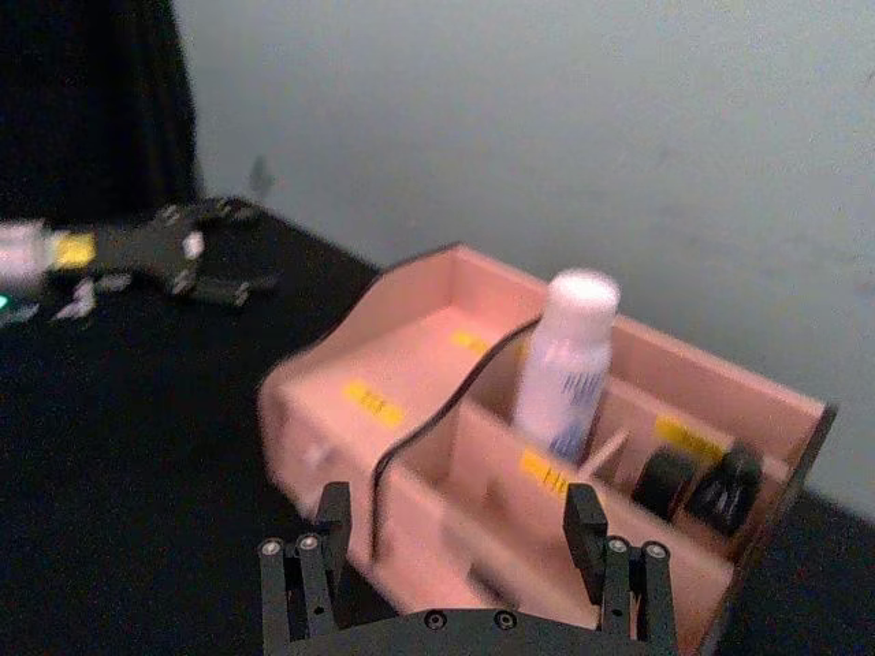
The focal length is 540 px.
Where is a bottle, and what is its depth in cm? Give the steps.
Location: (568, 362)
Opposite edges: (543, 445), (594, 272)
Size in pixels = √((594 - 543)² + (445 - 272)²) = 180 px
Real size ≈ 9.9 cm
Depth = focal length · real size / size in pixels = 540 · 9.9 / 180 = 29.7 cm
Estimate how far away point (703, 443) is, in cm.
28.2
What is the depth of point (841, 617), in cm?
33.2
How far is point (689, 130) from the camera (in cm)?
39.8
